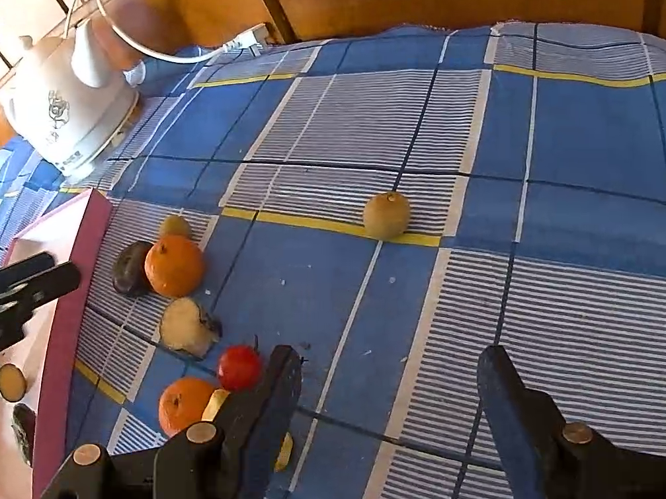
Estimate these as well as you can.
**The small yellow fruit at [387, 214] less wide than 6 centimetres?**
yes

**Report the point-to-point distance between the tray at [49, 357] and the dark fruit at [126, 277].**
9.6 centimetres

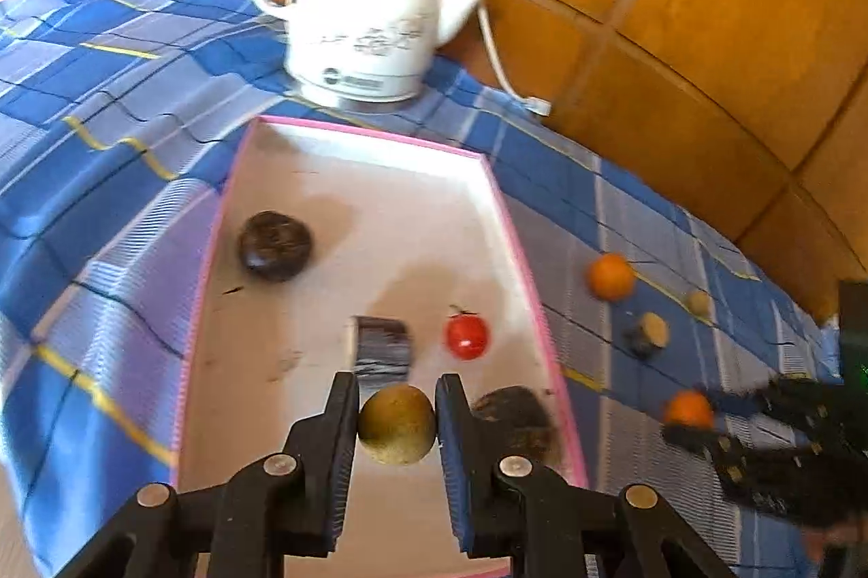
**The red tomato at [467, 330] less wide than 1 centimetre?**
no

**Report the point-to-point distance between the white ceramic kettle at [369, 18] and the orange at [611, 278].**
30.4 centimetres

